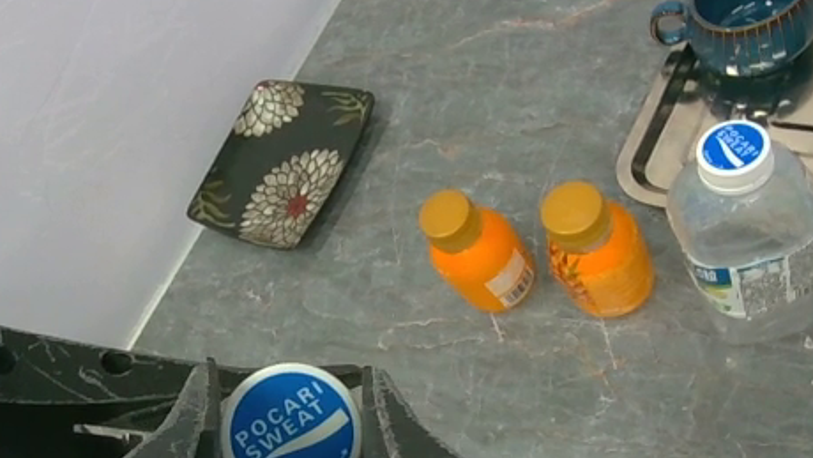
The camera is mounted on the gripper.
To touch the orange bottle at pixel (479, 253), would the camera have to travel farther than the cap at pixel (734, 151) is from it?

yes

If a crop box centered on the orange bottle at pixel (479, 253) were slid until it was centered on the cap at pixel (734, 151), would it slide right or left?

right

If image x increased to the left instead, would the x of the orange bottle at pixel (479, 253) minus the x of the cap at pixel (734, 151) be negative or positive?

positive

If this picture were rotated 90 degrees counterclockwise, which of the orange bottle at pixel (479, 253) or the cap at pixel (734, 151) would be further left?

the cap

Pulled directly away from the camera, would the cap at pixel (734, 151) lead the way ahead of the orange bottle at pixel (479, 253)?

no

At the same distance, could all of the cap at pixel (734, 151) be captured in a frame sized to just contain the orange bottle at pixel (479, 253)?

yes

